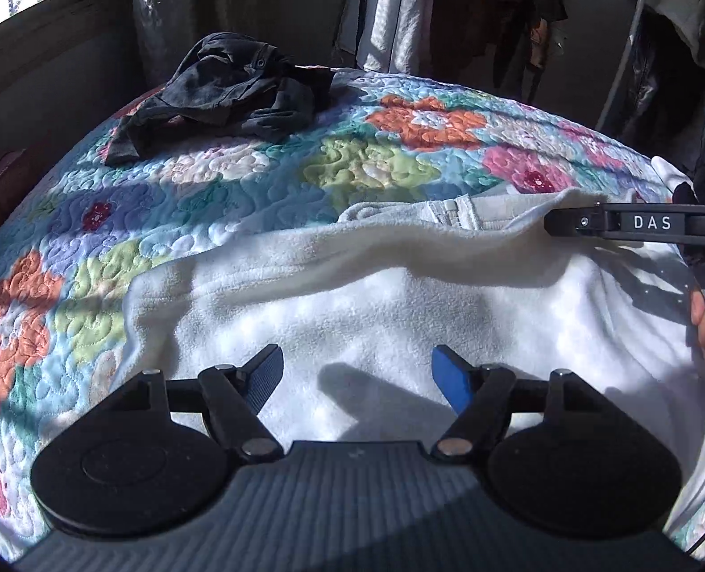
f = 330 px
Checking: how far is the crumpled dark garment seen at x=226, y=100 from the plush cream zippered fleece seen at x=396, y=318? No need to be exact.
14 inches

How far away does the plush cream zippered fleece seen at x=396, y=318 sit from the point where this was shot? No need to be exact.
7 inches

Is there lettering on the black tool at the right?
Yes, the black tool at the right has white lettering on it.

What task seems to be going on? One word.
Folding

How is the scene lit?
Bright sunlight with strong shadows

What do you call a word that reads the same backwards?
A palindrome

